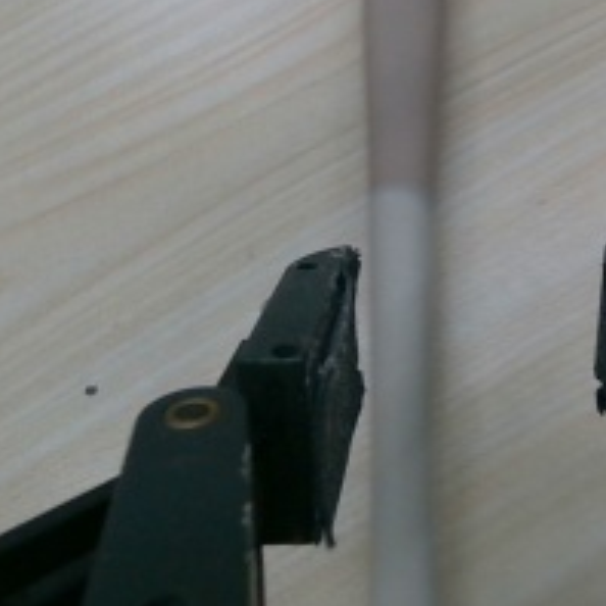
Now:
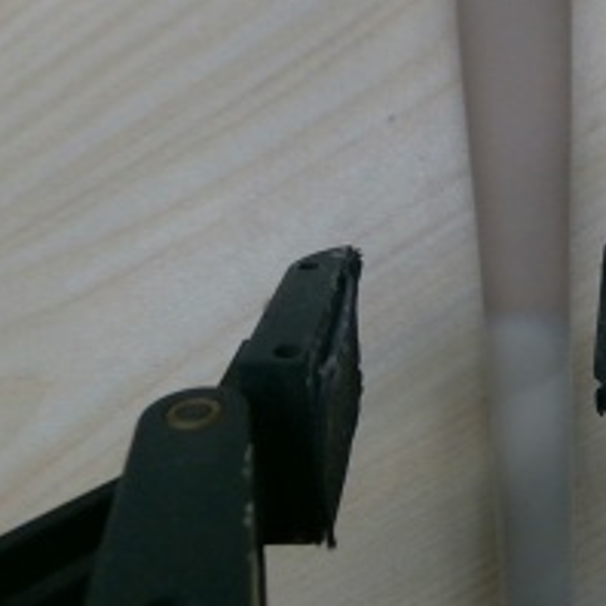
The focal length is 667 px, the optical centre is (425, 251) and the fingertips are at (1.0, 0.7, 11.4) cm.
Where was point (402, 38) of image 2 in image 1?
[324, 31]
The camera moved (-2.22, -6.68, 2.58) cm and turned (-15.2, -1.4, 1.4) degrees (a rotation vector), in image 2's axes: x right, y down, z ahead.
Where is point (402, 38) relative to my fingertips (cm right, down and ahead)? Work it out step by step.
Match in image 1: (324, 31)
Lens distortion: small
With the camera's turn undone = (324, 31) rotated by (15.2, 1.4, -1.4) degrees = (320, -185)
Parallax in y = -185 - 38 = -223 px
Pixels from centre = -185 - 251 = -436 px
Depth = (focal length * move down - pixels from centre * move ahead) / parallax = (667 * (-6.68) - (-436) * 2.58) / (-223) = (-4455.56 - (-1124.88)) / (-223) = -3330.68 / (-223) = 14.9 cm
Right of the camera = (x - centre x) * depth / focal length = (402 - 425) * 14.9 / 667 = -0.5 cm
Down from the camera = (y - centre y) * depth / focal length = (38 - 251) * 14.9 / 667 = -4.8 cm
From the fingertips = (right, down, depth) - fingertips = (-0.5, -4.8, 14.9) - (1.0, 0.7, 11.4) = (-1.5, -5.5, 3.5) cm
Between the fingers? no
